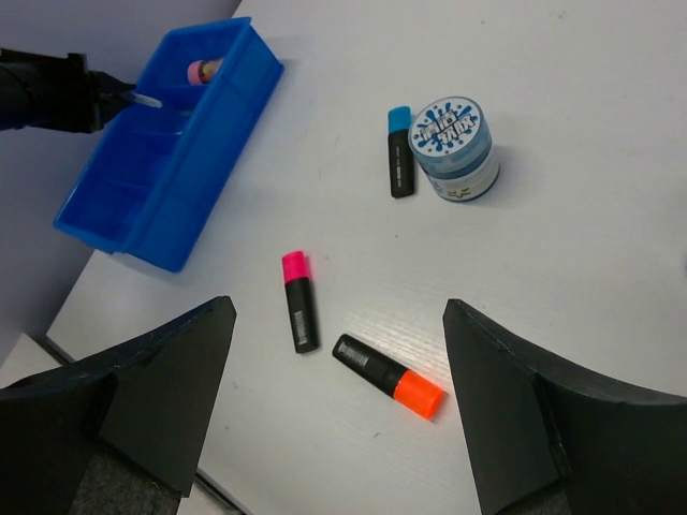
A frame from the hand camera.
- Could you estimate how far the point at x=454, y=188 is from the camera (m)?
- About 0.370 meters from the camera.
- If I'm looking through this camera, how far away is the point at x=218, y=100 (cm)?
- 52.8 centimeters from the camera.
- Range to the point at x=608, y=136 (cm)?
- 35.0 centimeters or so.
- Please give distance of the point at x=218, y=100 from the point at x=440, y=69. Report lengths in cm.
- Somewhere around 27.4 centimeters.
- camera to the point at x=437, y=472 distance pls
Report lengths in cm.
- It's 31.0 centimeters away.
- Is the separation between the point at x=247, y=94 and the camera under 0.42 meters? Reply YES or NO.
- NO.
